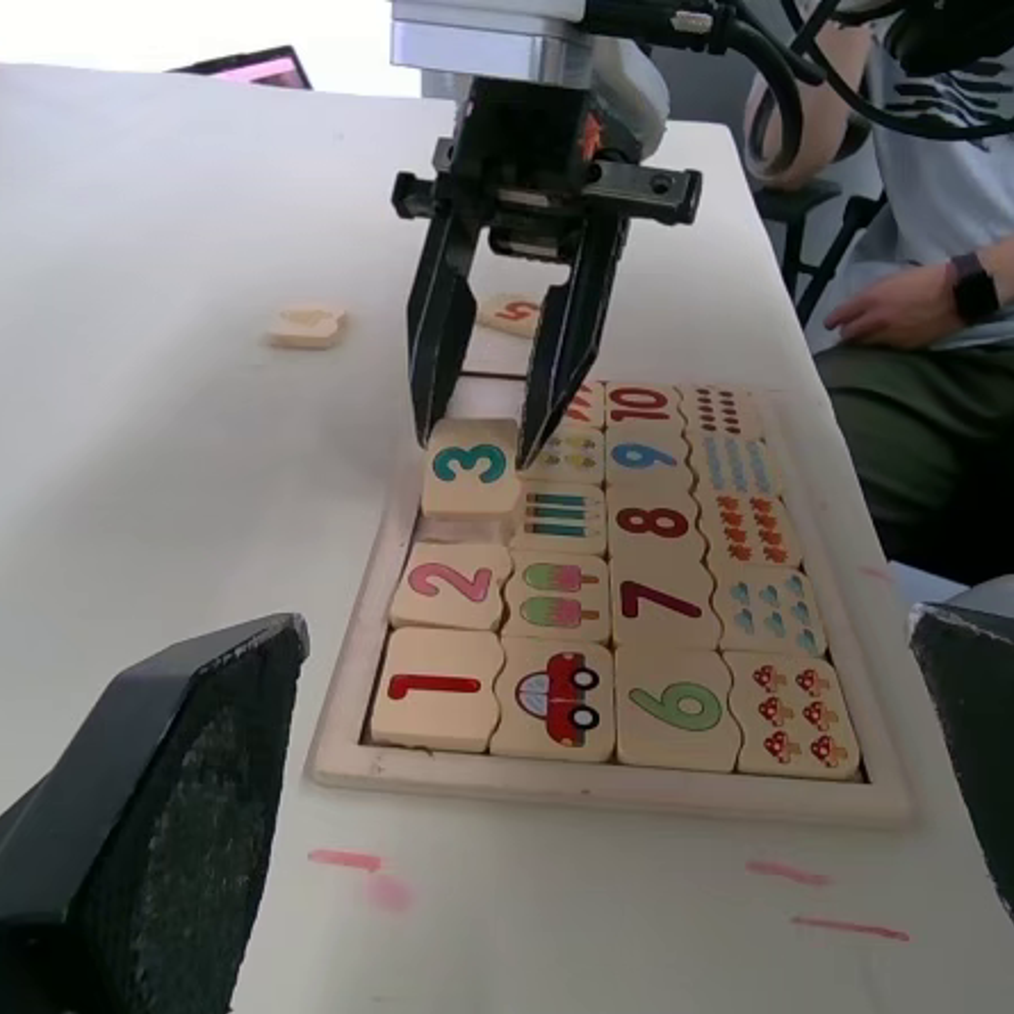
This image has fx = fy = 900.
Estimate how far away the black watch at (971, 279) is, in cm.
91.4
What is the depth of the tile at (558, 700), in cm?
21.3
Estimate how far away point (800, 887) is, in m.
0.180
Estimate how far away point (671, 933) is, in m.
0.171
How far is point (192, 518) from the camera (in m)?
0.264
